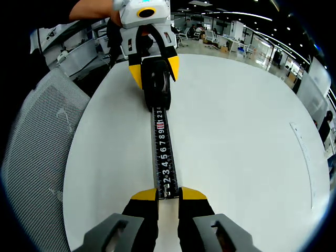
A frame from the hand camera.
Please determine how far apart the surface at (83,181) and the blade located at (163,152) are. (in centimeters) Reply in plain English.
The segment joining the surface at (83,181) and the blade located at (163,152) has a length of 13.9 cm.
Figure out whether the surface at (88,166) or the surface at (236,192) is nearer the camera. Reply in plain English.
Measured from the camera, the closer of the surface at (236,192) and the surface at (88,166) is the surface at (236,192).
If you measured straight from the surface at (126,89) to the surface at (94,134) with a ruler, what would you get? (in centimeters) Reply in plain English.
The 3D distance between the surface at (126,89) and the surface at (94,134) comes to 13.1 cm.
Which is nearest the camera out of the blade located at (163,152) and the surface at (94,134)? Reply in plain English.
Weighing the blade located at (163,152) against the surface at (94,134) for camera distance, the nearer is the blade located at (163,152).
